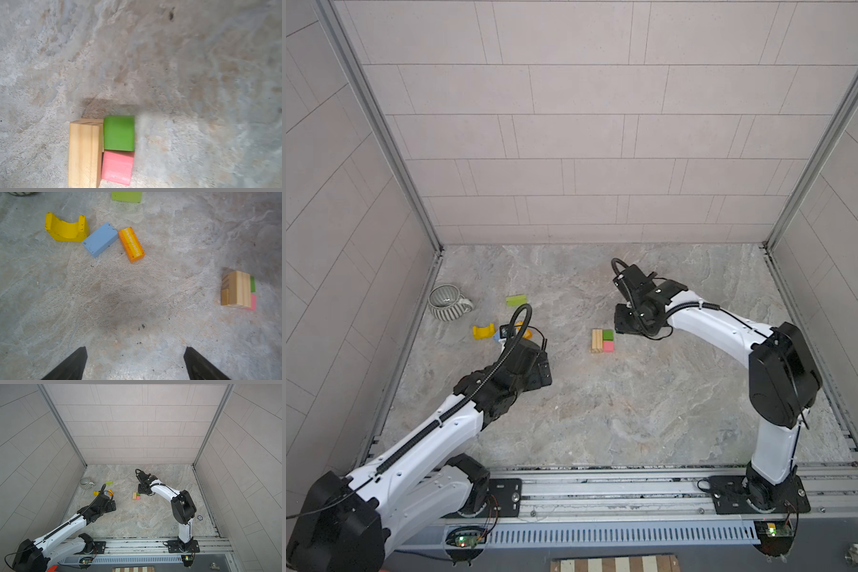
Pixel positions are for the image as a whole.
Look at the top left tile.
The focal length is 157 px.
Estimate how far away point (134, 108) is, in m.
0.161
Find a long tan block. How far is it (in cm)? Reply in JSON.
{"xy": [83, 156], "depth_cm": 14.6}
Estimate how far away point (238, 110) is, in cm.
14.4
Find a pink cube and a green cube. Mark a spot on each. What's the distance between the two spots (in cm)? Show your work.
Pink cube: pixel (117, 167), depth ~ 15.7 cm
Green cube: pixel (119, 132), depth ~ 15.2 cm
Difference in the image plane ~ 3.3 cm
Depth difference = 15.7 - 15.2 = 0.5 cm
Total distance = sqrt(difference in the image plane**2 + depth difference**2) = sqrt(3.3**2 + 0.5**2) = 3.3 cm
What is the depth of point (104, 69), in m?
0.161
